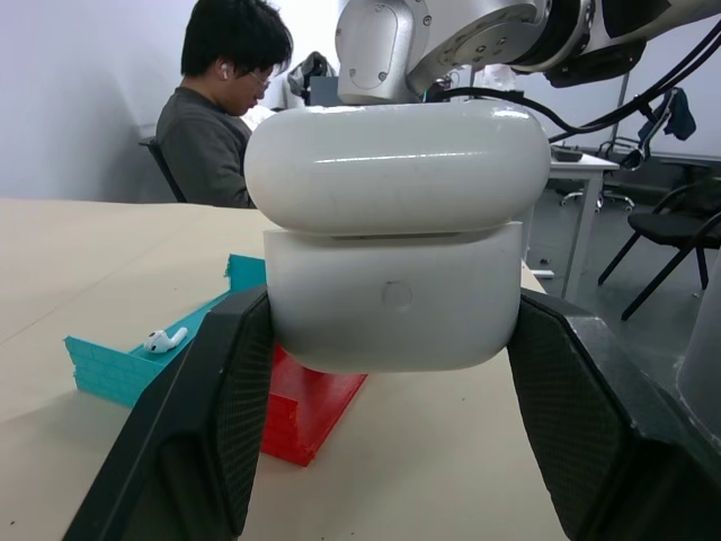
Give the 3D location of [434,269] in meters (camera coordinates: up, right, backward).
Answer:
(0.000, 0.014, -0.080)

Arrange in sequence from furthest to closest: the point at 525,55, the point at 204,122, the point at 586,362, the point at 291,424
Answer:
the point at 204,122
the point at 525,55
the point at 291,424
the point at 586,362

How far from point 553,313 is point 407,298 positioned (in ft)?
0.086

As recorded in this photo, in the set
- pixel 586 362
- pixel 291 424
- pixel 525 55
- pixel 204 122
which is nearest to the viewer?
pixel 586 362

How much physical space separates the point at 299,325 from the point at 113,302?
37.0 cm

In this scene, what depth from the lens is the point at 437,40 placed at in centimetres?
26.4

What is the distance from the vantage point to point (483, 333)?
0.082 m

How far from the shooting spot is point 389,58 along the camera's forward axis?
0.276 m

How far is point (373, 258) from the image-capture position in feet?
0.263

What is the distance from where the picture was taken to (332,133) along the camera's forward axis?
0.074m

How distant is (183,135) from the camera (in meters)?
0.884

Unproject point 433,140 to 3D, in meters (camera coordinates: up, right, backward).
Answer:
(0.022, 0.013, -0.073)

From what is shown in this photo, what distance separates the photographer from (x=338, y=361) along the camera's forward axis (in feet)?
0.290

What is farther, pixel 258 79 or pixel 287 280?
pixel 258 79

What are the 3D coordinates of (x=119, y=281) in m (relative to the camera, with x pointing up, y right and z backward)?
(-0.008, -0.236, -0.441)

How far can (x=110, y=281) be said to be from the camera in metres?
0.441

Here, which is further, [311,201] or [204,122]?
[204,122]

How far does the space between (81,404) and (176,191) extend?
781 mm

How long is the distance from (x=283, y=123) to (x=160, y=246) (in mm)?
529

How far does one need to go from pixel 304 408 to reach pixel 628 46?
31.4cm

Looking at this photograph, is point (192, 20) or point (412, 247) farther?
point (192, 20)

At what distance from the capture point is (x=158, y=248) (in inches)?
21.29

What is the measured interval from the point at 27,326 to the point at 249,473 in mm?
372
